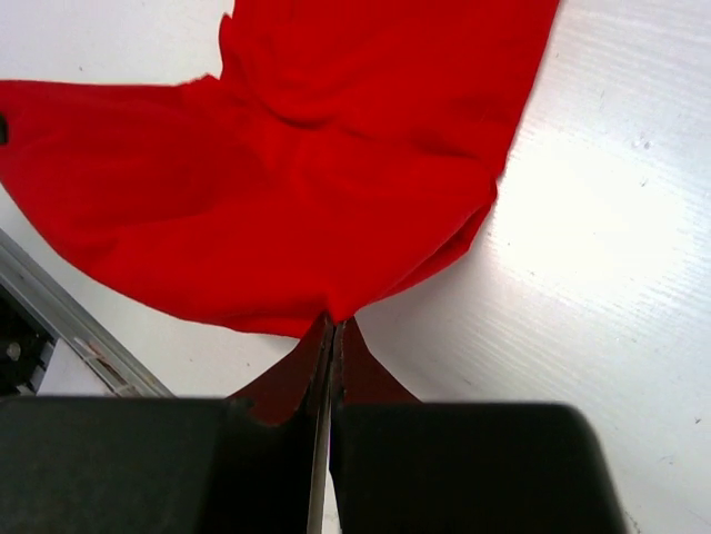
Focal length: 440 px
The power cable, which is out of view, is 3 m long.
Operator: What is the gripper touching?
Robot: Red fabric
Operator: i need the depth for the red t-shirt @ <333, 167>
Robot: 300 millimeters
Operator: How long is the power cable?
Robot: The power cable is 3 m long.
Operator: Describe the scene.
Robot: A dark gripper at the bottom of the view is pinching the edge of a piece of red fabric. The fabric is spread over a white, slightly marked surface that reflects a bright light. A metallic rail runs diagonally at the lower left.
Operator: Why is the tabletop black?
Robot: The tabletop isn't black; it's white.
